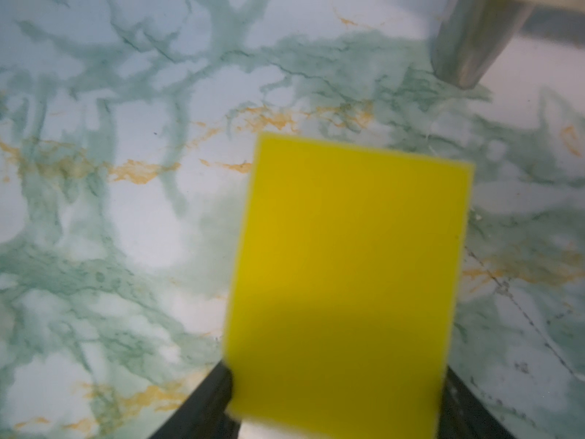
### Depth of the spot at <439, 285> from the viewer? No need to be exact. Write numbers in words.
seven centimetres

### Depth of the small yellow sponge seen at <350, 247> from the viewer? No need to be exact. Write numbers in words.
seven centimetres

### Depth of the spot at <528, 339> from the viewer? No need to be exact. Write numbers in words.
eight centimetres

